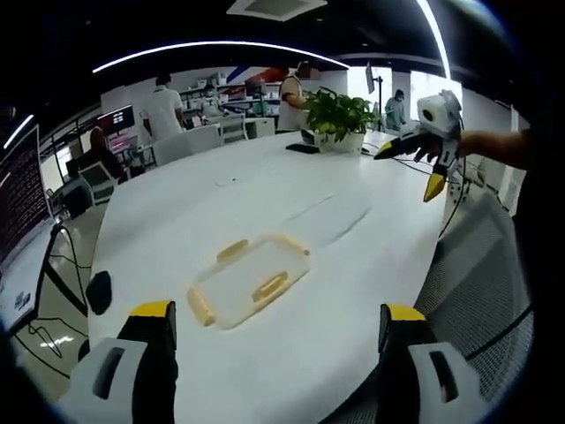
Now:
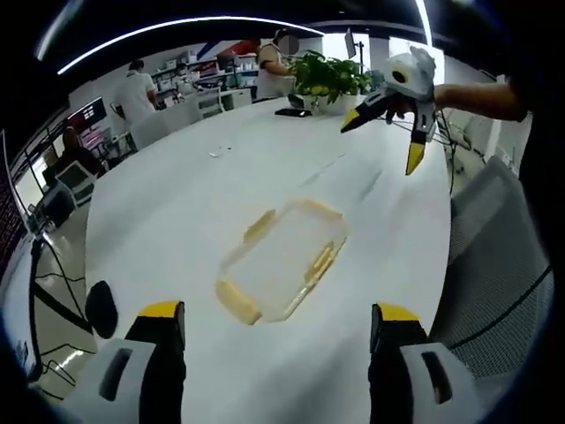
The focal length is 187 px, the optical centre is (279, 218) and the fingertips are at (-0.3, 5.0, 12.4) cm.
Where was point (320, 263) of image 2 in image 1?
[268, 288]
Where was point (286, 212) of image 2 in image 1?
[261, 243]
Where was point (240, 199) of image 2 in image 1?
[228, 227]
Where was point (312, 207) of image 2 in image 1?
[284, 241]
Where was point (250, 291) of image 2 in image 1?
[212, 302]
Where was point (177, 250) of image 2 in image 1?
[168, 260]
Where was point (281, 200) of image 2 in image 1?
[258, 232]
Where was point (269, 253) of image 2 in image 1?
[236, 274]
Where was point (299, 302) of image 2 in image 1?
[248, 317]
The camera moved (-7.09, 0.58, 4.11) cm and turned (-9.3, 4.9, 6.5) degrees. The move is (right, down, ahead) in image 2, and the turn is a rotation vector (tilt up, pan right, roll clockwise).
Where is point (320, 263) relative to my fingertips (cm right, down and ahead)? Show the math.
In image 1: (268, 288)
Lens distortion: small
Without the rotation = (268, 288) rotated by (9.3, -4.9, -6.5) degrees = (259, 257)
Disparity in x = 259 - 320 = -61 px
Pixels from centre = 259 - 279 = -20 px
Depth = (focal length * move right - pixels from centre * move ahead) / disparity = (187 * (-7.09) - (-20) * 4.11) / (-61) = (-1325.83 - (-82.2)) / (-61) = -1243.63 / (-61) = 20.4 cm
Right of the camera ≈ 4.6 cm
Down from the camera ≈ 5.2 cm
From the fingertips = (right, down, depth) - fingertips = (4.6, 5.2, 20.4) - (-0.3, 5.0, 12.4) = (4.9, 0.2, 8.0) cm
Between the fingers? no
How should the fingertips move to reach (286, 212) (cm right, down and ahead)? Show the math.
In image 1: (261, 243)
Lens distortion: small
Without the rotation = (261, 243) rotated by (9.3, -4.9, -6.5) degrees = (246, 215)
Disparity in x = 246 - 286 = -40 px
Pixels from centre = 246 - 279 = -33 px
Depth = (focal length * move right - pixels from centre * move ahead) / disparity = (187 * (-7.09) - (-33) * 4.11) / (-40) = (-1325.83 - (-135.63)) / (-40) = -1190.2 / (-40) = 29.8 cm
Right of the camera = (x - centre x) * depth / focal length = (286 - 279) * 29.8 / 187 = 1.1 cm
Down from the camera = (y - centre y) * depth / focal length = (212 - 218) * 29.8 / 187 = -1.0 cm
From the fingertips = (right, down, depth) - fingertips = (1.1, -1.0, 29.8) - (-0.3, 5.0, 12.4) = (1.4, -6.0, 17.4) cm
Between the fingers? no
